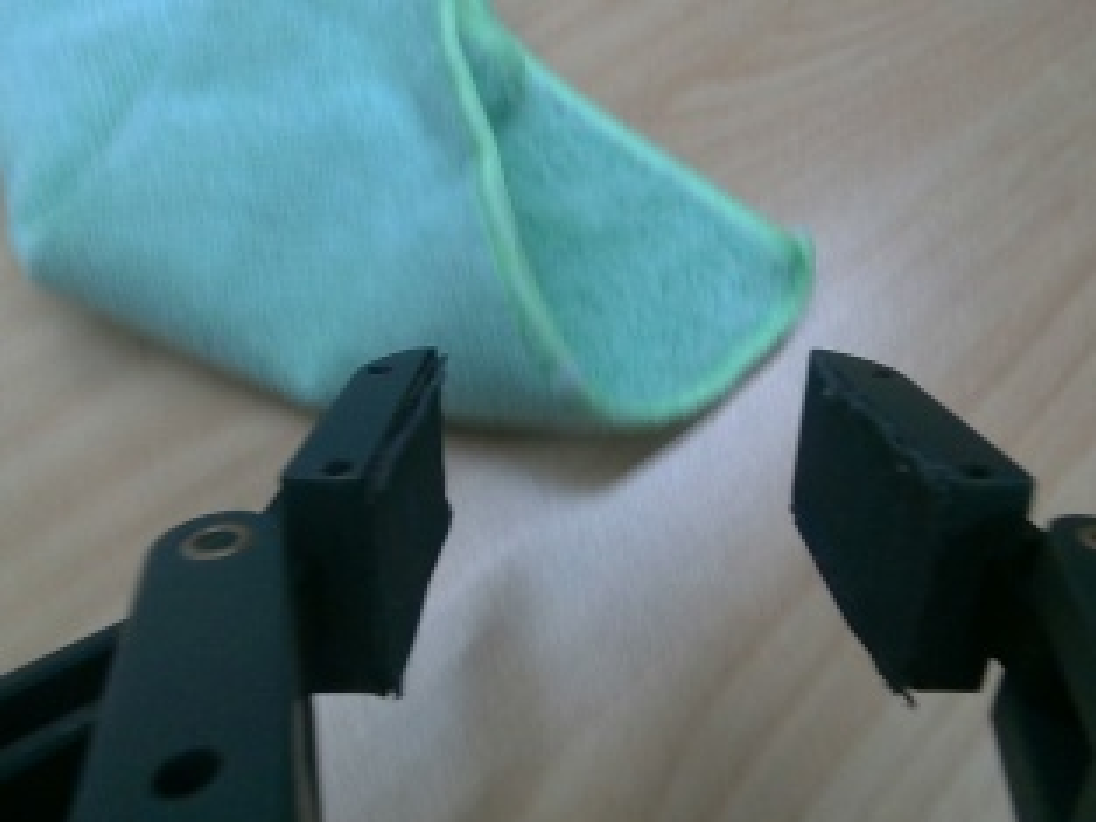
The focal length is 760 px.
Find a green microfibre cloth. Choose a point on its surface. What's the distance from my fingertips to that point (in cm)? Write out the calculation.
Where the fingertips would meet: at (642, 433), depth ≈ 11.2 cm
Green microfibre cloth: at (320, 183), depth ≈ 15.8 cm
Ahead = object depth - fingertip depth = 15.8 - 11.2 = 4.6 cm
Right of the fingertips ≈ -6.3 cm
Down from the fingertips ≈ -5.1 cm
Distance = √(ahead² + right² + down²) = √(4.6² + (-6.3)² + (-5.1)²) = 9.3 cm
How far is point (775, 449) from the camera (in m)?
0.158
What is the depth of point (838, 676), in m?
0.138
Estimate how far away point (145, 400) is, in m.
0.164
